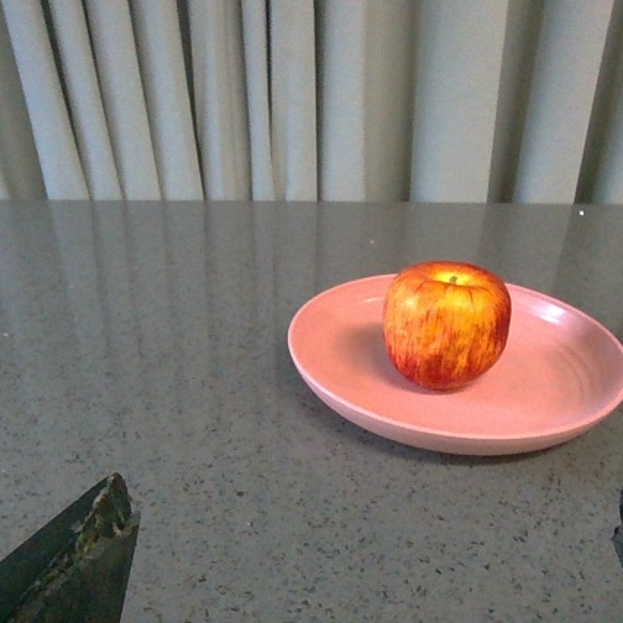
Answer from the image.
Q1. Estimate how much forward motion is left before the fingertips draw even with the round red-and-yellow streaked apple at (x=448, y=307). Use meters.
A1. approximately 0.189 m

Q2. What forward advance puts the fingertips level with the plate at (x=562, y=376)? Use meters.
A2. approximately 0.214 m

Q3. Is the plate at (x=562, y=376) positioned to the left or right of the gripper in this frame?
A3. right

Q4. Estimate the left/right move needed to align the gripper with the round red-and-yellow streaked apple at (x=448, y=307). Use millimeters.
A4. 59 mm right

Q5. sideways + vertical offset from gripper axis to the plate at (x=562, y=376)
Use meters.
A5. 0.138 m right; 0.110 m down

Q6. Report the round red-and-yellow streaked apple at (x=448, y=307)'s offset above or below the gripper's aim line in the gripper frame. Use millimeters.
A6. 55 mm down

